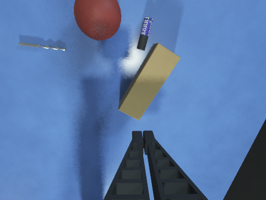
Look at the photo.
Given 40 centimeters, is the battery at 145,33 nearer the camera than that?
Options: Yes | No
Yes
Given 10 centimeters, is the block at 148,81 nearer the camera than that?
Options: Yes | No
No
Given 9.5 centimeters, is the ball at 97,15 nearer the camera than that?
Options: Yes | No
No
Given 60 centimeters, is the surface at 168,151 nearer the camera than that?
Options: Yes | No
Yes
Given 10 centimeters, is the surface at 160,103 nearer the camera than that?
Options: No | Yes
No
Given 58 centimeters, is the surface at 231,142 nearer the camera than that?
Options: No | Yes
Yes
